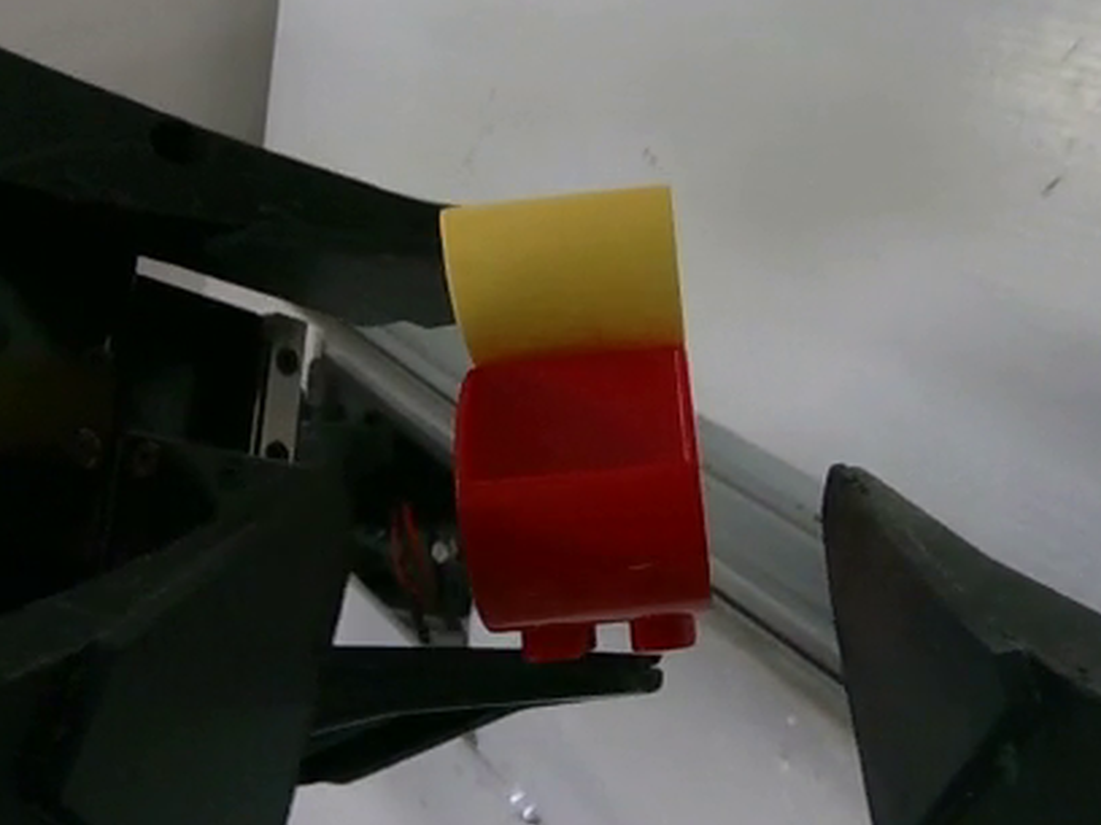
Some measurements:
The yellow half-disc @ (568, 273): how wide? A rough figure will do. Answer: Approximately 0.02 m.
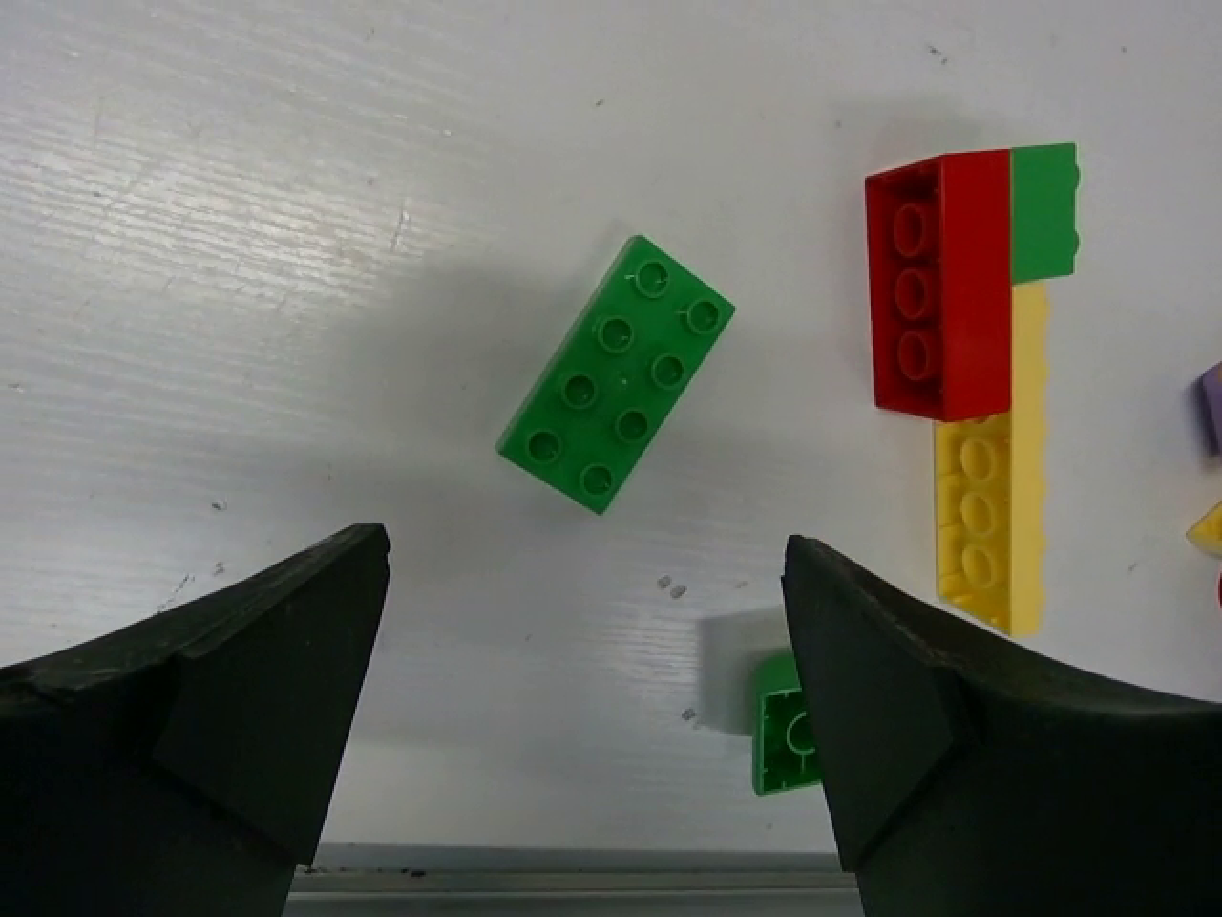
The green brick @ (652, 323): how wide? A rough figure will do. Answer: Approximately 0.03 m.
